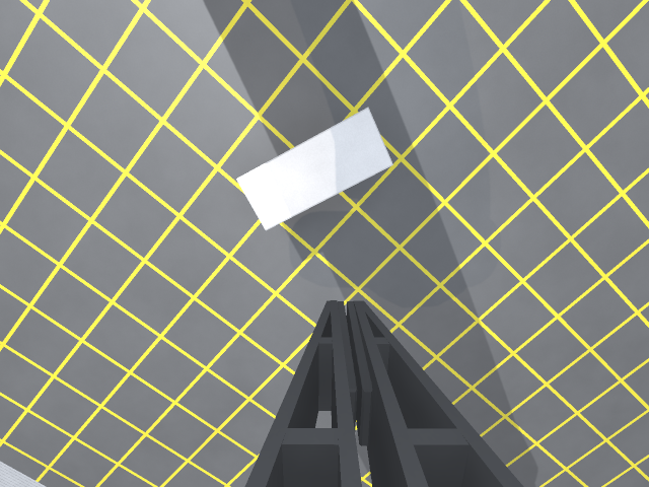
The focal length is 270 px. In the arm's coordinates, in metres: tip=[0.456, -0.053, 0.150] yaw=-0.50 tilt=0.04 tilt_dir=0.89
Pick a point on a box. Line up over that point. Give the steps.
Box: at (315, 169)
Spot straight below the gripper: (331, 239)
Offset right in the picture ~ -0.012 m
Offset up in the picture ~ 0.053 m
Picture right, in the arm's axes = (cos(yaw), sin(yaw)) = (cos(-0.50), sin(-0.50)) = (0.878, -0.479)
Picture up, in the arm's axes = (-sin(yaw), cos(yaw)) = (0.479, 0.878)
Move = offset right * picture right + offset up * picture up = -0.012 * (0.878, -0.479) + 0.053 * (0.479, 0.878) = (0.015, 0.052) m
Goal = tip + move = (0.456, -0.053) + (0.015, 0.052) = (0.471, -0.001) m
Distance to move = sqrt(0.015**2 + 0.052**2) = 0.054 m
Lined up before the move (within 0.02 m)? 0.054 >= 0.02, so no
